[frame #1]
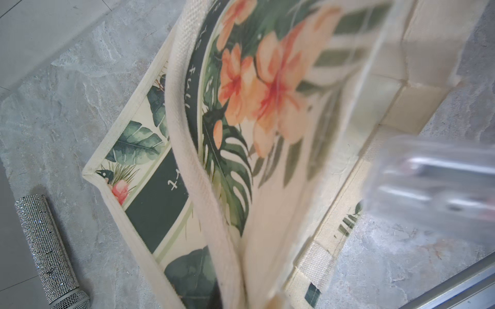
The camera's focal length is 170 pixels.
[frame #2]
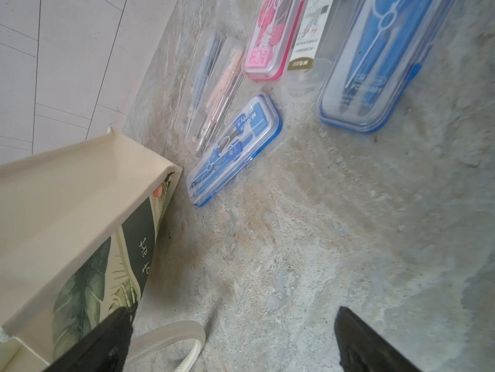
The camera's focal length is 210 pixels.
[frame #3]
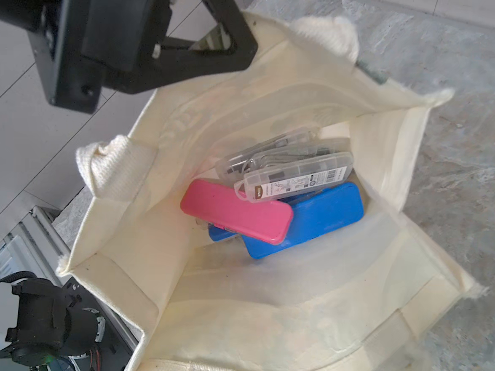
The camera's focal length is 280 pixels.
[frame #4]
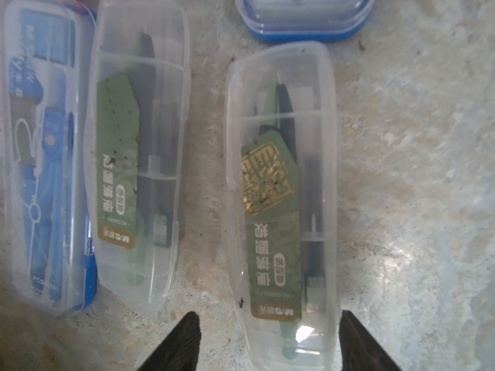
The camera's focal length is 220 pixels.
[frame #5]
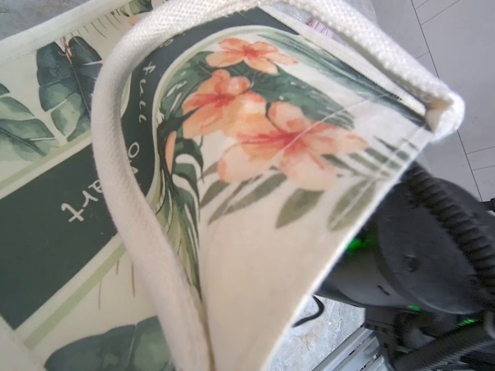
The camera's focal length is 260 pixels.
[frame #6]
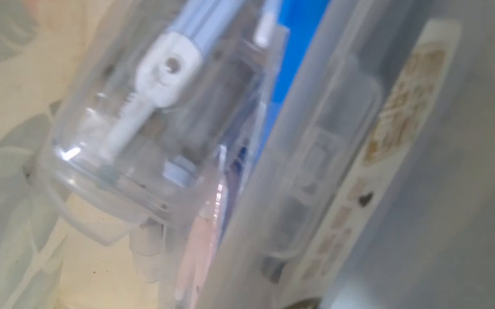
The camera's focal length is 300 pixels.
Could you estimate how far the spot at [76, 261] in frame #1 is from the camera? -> That's 12.5 in.
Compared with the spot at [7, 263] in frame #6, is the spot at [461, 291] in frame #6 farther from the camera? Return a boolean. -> False
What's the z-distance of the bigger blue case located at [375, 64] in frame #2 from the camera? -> I'd estimate 5.8 in.
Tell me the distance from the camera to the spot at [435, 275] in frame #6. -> The spot at [435, 275] in frame #6 sits about 4.3 in away.
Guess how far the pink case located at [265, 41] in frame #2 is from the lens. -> Looks like 8.4 in.
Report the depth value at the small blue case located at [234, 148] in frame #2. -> Around 9.2 in.
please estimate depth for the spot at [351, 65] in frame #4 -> That's 3.5 in.
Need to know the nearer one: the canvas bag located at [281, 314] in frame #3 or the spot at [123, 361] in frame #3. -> The canvas bag located at [281, 314] in frame #3 is nearer.
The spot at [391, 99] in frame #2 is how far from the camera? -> It's 5.7 in away.
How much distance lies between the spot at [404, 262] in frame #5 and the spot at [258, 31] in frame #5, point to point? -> 5.3 in or so.
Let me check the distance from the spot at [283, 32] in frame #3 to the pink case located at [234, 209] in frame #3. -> It comes to 6.0 in.
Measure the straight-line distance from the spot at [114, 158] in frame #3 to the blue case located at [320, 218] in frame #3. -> Around 7.7 in.
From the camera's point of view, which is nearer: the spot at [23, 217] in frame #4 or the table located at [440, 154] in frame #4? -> That's the table located at [440, 154] in frame #4.
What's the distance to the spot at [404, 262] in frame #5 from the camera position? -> The depth is 5.4 in.
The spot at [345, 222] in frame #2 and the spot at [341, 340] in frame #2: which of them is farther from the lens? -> I think the spot at [345, 222] in frame #2.
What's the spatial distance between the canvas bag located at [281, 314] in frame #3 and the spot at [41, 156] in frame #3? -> Best guess: 23.1 in.
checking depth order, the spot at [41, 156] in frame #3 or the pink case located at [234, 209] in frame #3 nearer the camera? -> I'd say the pink case located at [234, 209] in frame #3.
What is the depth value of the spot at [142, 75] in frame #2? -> It's 20.1 in away.
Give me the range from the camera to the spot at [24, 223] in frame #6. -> That's 5.2 in.
